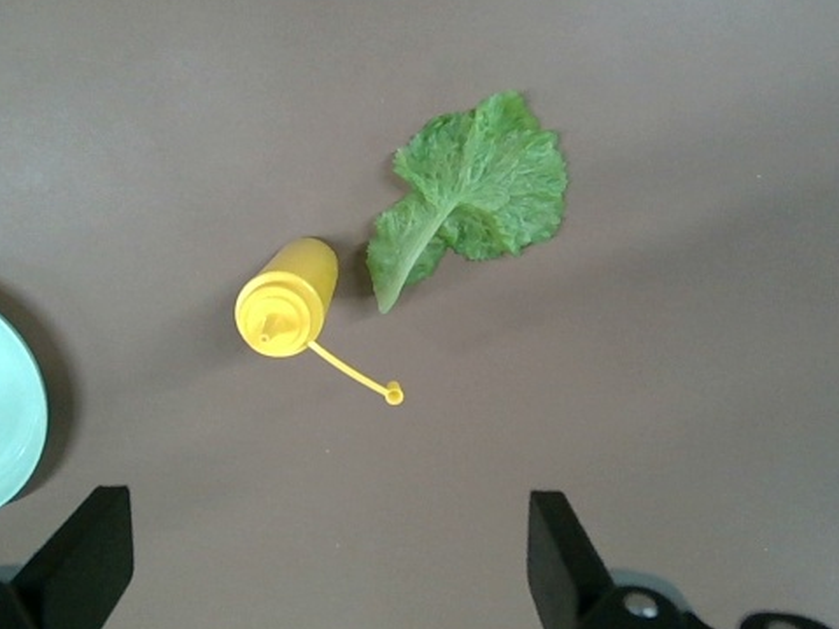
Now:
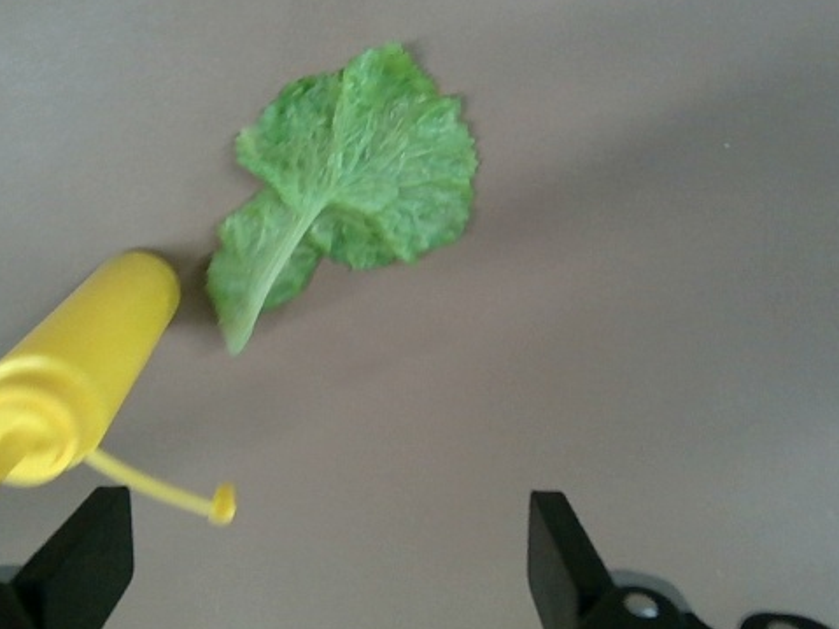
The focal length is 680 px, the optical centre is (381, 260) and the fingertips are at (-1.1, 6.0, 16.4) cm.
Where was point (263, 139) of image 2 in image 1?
[411, 157]
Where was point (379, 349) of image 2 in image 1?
[485, 326]
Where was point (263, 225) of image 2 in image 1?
[409, 218]
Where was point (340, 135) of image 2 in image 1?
[471, 154]
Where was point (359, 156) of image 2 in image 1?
[483, 170]
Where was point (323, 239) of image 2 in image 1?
[452, 232]
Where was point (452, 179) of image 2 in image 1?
[549, 192]
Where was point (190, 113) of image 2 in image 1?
[359, 137]
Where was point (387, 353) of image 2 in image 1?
[491, 329]
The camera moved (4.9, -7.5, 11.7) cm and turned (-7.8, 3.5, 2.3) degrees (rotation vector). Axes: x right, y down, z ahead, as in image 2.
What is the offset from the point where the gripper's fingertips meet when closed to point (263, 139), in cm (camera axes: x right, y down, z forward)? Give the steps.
In image 1: (411, 157)
Lens distortion: small
Without the rotation = (411, 157) rotated by (7.8, -3.5, -2.3) degrees = (363, 59)
Disparity in x = 363 − 263 = 100 px
Pixels from centre = 363 − 381 = -18 px
Depth = (focal length × move right − pixels from centre × move ahead) / disparity = (680 × 4.9 − (-18) × 11.7) / 100 = (3332 − (-210.6)) / 100 = 3542.6 / 100 = 35.4 cm
Right of the camera = (x − centre x) × depth / focal length = (263 − 381) × 35.4 / 680 = -6.1 cm
Down from the camera = (y − centre y) × depth / focal length = (139 − 260) × 35.4 / 680 = -6.3 cm
From the fingertips = (right, down, depth) − fingertips = (-6.1, -6.3, 35.4) − (-1.1, 6.0, 16.4) = (-5.0, -12.3, 19.0) cm
Between the fingers? no
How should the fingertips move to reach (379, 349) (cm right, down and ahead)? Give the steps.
In image 1: (485, 326)
Lens distortion: small
Without the rotation = (485, 326) rotated by (7.8, -3.5, -2.3) degrees = (443, 230)
Disparity in y = 230 − 349 = -119 px
Pixels from centre = 230 − 260 = -30 px
Depth = (focal length × move down − pixels from centre × move ahead) / disparity = (680 × (-7.5) − (-30) × 11.7) / (-119) = (-5100 − (-351)) / (-119) = -4749 / (-119) = 39.9 cm
Right of the camera = (x − centre x) × depth / focal length = (379 − 381) × 39.9 / 680 = -0.1 cm
Down from the camera = (y − centre y) × depth / focal length = (349 − 260) × 39.9 / 680 = 5.2 cm
From the fingertips = (right, down, depth) − fingertips = (-0.1, 5.2, 39.9) − (-1.1, 6.0, 16.4) = (1.0, -0.8, 23.5) cm
Between the fingers? no
